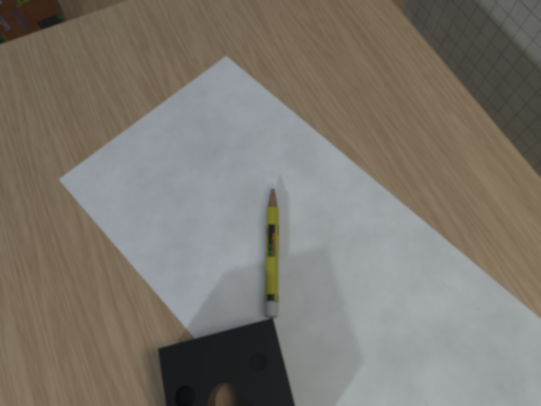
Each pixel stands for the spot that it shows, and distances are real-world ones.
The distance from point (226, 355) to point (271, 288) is 8 centimetres.
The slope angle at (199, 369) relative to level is 0 degrees.
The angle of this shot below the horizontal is 67 degrees.
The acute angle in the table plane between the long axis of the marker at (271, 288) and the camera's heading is 2 degrees.
